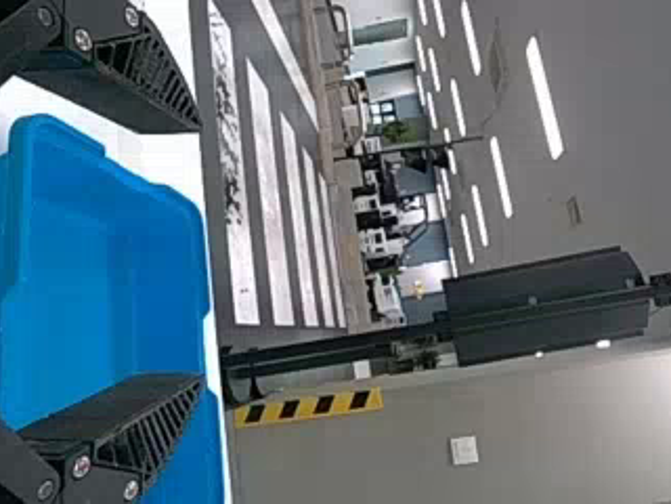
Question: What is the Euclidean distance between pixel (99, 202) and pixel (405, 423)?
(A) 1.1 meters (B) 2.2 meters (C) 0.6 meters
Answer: B

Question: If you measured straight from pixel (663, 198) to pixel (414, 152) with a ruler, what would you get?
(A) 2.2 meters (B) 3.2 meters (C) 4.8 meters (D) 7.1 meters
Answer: C

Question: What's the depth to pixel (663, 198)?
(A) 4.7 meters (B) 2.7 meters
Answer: B

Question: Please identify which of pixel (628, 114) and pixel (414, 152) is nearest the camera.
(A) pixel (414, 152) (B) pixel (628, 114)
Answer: B

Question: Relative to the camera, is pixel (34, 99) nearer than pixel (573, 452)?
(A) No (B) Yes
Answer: B

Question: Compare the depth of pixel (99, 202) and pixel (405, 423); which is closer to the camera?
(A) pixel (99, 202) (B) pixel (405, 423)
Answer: A

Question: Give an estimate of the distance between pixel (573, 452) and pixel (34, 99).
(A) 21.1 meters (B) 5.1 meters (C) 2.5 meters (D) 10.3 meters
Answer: C

